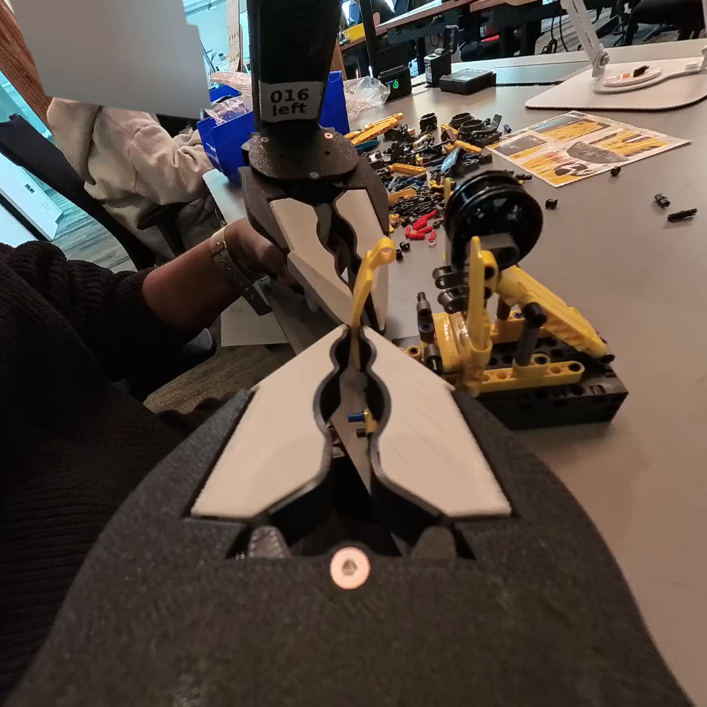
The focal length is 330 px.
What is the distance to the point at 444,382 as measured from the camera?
0.099 m

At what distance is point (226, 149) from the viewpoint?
2.071 feet

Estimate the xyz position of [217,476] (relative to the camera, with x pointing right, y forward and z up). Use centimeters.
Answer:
(-2.9, 7.1, -2.7)

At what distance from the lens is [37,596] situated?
0.553 ft

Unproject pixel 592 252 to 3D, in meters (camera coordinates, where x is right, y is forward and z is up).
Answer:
(0.184, 0.250, 0.077)

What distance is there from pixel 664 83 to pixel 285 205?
0.545 m

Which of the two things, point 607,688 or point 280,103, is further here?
point 280,103

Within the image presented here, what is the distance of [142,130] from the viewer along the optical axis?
0.991m

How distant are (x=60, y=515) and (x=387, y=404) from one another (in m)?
0.225

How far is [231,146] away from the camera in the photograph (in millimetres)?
631

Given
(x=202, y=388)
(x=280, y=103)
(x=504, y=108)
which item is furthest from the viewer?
(x=202, y=388)

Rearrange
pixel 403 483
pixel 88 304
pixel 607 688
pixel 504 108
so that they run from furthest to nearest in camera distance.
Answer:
pixel 504 108, pixel 88 304, pixel 403 483, pixel 607 688

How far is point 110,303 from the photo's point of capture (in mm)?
318

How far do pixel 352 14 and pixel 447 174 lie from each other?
5230 millimetres

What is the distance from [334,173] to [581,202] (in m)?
0.236

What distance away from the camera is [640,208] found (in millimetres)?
269

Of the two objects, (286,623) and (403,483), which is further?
(403,483)

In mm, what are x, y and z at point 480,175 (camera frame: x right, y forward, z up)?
(46, 119, 64)

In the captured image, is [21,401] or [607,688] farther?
[21,401]

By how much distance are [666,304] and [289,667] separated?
265mm

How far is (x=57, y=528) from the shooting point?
0.625ft

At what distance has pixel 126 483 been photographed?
231mm

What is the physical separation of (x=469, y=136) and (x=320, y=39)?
1.274 feet
